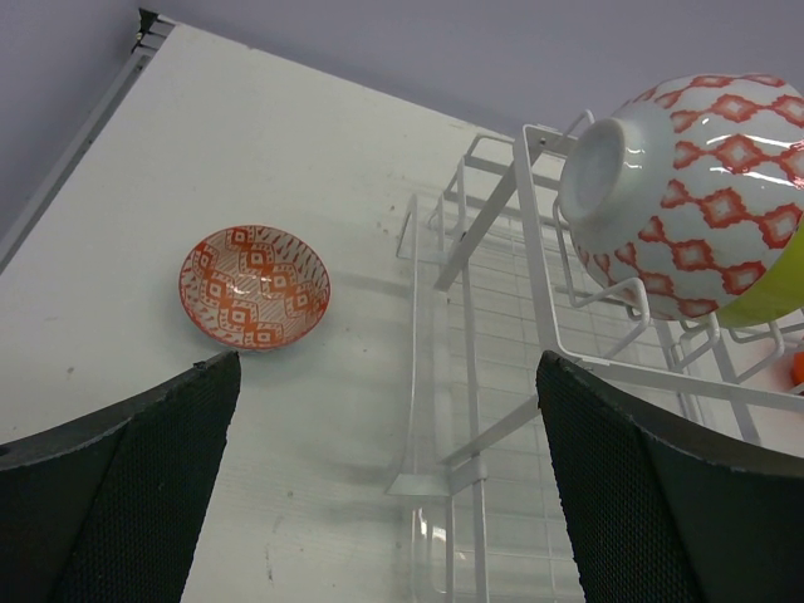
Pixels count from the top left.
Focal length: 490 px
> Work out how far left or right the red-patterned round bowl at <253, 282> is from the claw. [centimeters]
left 13.2 centimeters
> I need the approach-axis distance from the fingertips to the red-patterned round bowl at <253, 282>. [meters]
0.230 meters
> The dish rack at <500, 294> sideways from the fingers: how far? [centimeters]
right 11.0 centimeters
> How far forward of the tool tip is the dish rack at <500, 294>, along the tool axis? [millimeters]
289 millimeters
